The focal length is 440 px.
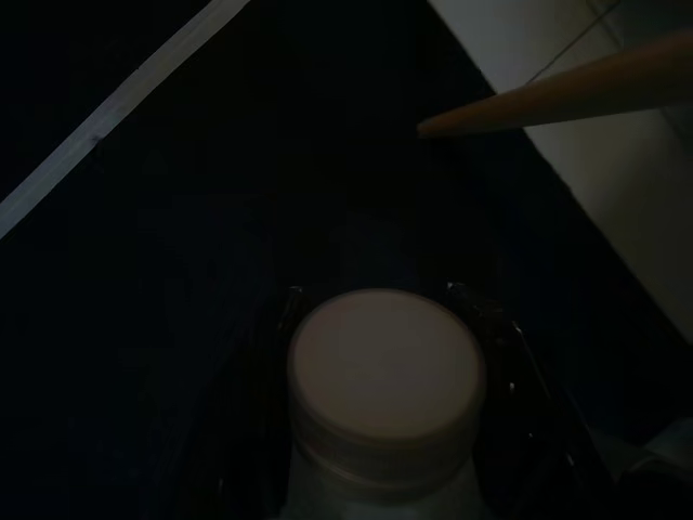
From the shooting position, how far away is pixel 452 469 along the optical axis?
6.7 centimetres

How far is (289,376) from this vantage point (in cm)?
7.0

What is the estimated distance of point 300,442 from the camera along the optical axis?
69mm

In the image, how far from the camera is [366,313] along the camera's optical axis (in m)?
0.078

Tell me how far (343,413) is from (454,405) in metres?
0.017

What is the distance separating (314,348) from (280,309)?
0.053ft

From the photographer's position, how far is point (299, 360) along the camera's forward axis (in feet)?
0.233

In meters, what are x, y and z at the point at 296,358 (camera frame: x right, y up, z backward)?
(-0.009, -0.016, -0.071)

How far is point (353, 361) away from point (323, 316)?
11 mm

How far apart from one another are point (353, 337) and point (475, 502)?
0.107 feet

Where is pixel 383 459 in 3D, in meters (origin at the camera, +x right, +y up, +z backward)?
(0.005, -0.029, -0.063)

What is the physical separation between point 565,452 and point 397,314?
1.28 inches

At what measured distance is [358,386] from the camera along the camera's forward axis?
6.7 centimetres

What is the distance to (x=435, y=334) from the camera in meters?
0.075

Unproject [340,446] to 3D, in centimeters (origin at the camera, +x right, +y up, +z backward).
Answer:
(-0.1, -2.7, -6.4)

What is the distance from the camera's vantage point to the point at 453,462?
0.218 ft

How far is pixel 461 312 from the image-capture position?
0.285 ft
